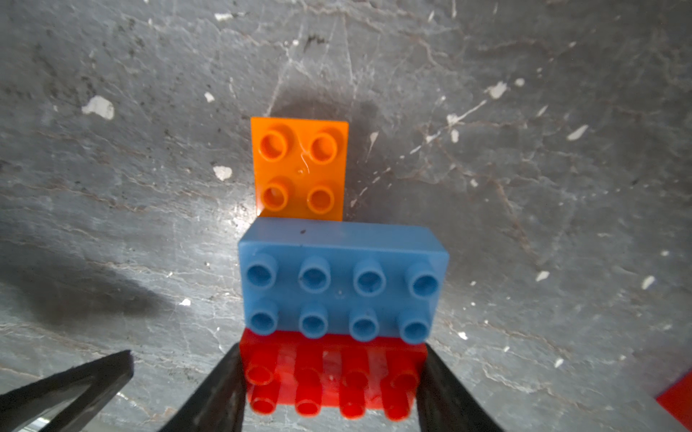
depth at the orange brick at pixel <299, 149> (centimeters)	8
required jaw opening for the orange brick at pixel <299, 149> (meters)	0.03
